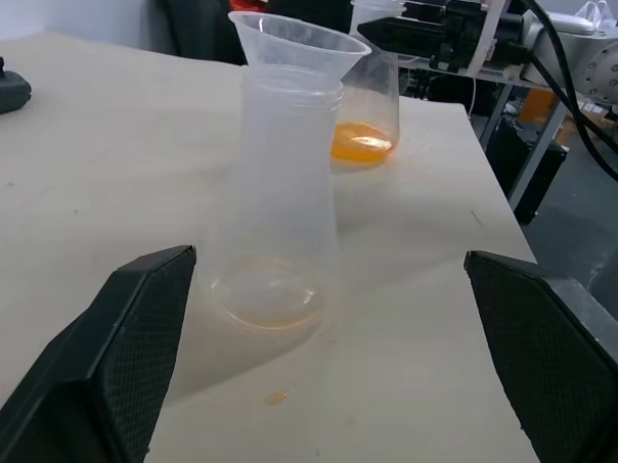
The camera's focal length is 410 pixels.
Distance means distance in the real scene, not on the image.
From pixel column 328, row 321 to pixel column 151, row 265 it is 17 centimetres.
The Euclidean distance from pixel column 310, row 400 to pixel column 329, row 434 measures 2 centimetres.
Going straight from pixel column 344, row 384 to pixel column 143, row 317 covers 16 centimetres.
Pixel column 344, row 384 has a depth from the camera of 20 centimetres.
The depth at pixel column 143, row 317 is 7 centimetres.
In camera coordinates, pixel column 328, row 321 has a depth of 24 centimetres.
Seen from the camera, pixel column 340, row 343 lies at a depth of 23 centimetres.
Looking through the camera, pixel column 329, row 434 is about 18 centimetres away.
